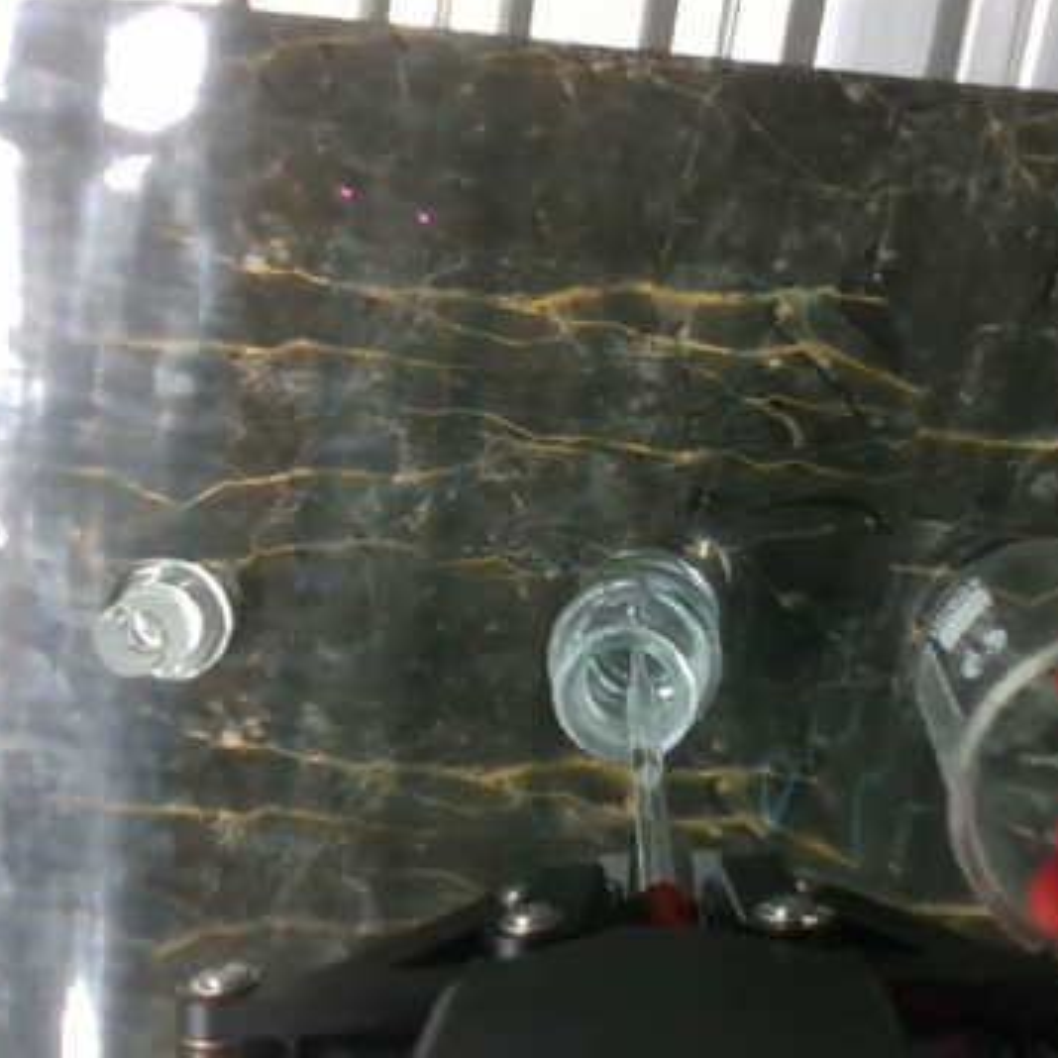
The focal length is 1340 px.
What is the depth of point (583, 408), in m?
0.390
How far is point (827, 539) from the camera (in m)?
0.393
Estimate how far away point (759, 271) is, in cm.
38.0
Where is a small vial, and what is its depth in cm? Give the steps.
Pixel: (161, 628)
Endpoints: (163, 560), (163, 679)
Size in pixels = 679 − 560 = 119 px
Physical size ≈ 3.5 cm
Distance from the camera = focal length × physical size / size in pixels = 1340 × 3.5 / 119 = 39.4 cm
